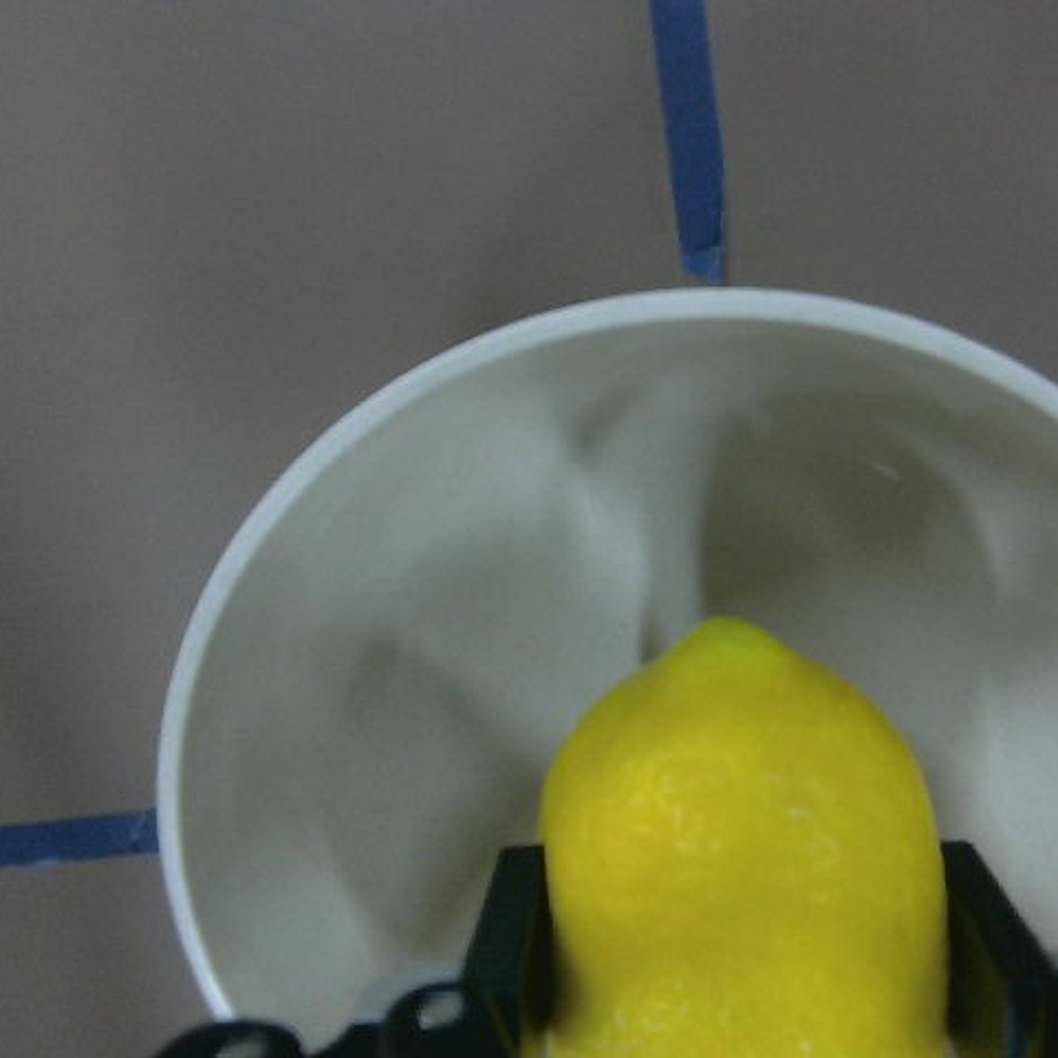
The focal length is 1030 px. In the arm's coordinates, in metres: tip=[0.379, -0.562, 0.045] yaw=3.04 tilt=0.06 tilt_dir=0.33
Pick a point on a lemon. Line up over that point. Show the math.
Lemon: at (732, 847)
Where the gripper would land: (734, 898)
Gap right in the image ~ 0.000 m
Gap up in the image ~ 0.021 m
Image right, in the arm's axes = (cos(yaw), sin(yaw)) = (cos(3.04), sin(3.04)) = (-0.995, 0.101)
Image up, in the arm's axes = (-sin(yaw), cos(yaw)) = (-0.101, -0.995)
Move = gap right * image right + gap up * image up = 0.000 * (-0.995, 0.101) + 0.021 * (-0.101, -0.995) = (-0.002, -0.021) m
Target = tip + move = (0.379, -0.562) + (-0.002, -0.021) = (0.377, -0.583) m
Distance to move = sqrt((-0.002)**2 + (-0.021)**2) = 0.021 m
Already lined up (within 0.02 m)? 0.021 >= 0.02, so no
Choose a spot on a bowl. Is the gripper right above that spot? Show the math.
Bowl: at (411, 640)
Where the gripper would land: (734, 898)
Gap right in the image ~ -0.057 m
Gap up in the image ~ 0.035 m
Image right, in the arm's axes = (cos(yaw), sin(yaw)) = (cos(3.04), sin(3.04)) = (-0.995, 0.101)
Image up, in the arm's axes = (-sin(yaw), cos(yaw)) = (-0.101, -0.995)
Move = gap right * image right + gap up * image up = -0.057 * (-0.995, 0.101) + 0.035 * (-0.101, -0.995) = (0.053, -0.041) m
Target = tip + move = (0.379, -0.562) + (0.053, -0.041) = (0.432, -0.603) m
Distance to move = sqrt(0.053**2 + (-0.041)**2) = 0.067 m
Lined up (within 0.02 m)? 0.067 >= 0.02, so no
